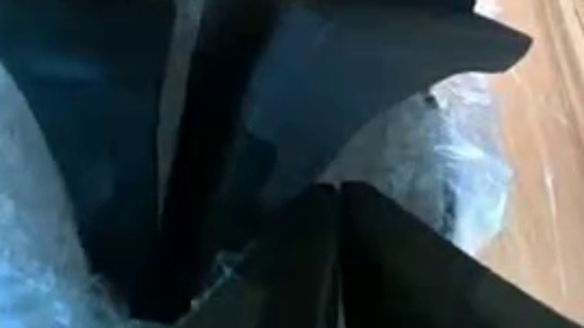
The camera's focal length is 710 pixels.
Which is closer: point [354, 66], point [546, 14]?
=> point [354, 66]
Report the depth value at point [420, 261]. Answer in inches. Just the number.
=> 3.1
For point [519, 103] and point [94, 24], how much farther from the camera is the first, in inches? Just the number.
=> 6.8
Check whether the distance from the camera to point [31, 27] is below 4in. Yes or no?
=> Yes
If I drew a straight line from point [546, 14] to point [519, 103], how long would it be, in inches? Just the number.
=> 1.7
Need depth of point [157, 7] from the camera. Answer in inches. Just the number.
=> 2.9
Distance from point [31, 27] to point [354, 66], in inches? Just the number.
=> 1.4
